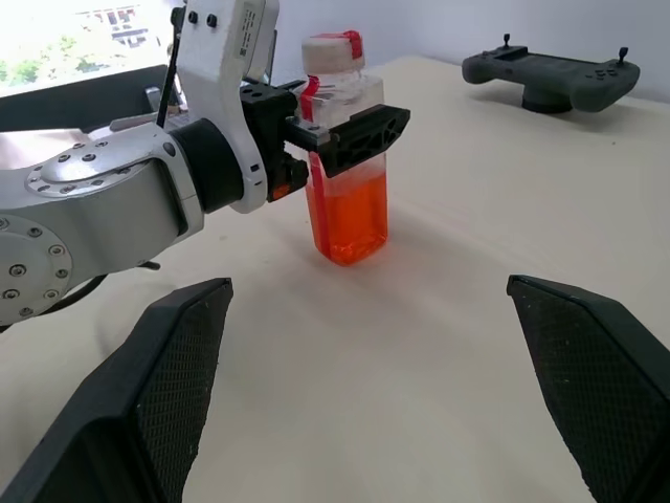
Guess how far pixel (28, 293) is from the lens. 17.2cm.
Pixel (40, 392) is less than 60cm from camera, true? Yes.
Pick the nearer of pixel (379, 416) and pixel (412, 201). Pixel (379, 416).
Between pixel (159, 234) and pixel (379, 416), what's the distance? 14.4cm.
